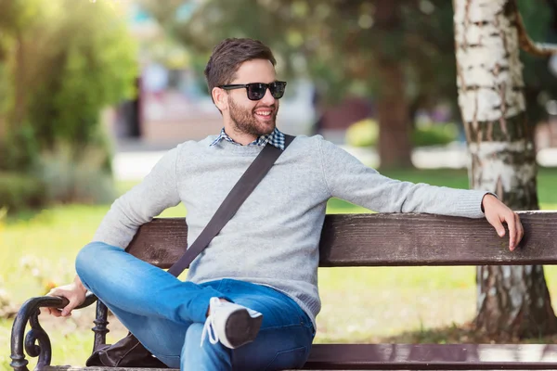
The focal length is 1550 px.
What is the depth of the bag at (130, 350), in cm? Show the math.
Edges: (85, 364), (166, 365)
True span ≈ 28.6 cm
Span in the image = √((166 − 85)² + (365 − 364)²) = 81 px
Depth = focal length × true span / span in the image = 1550 × 28.6 / 81 = 547.3 cm
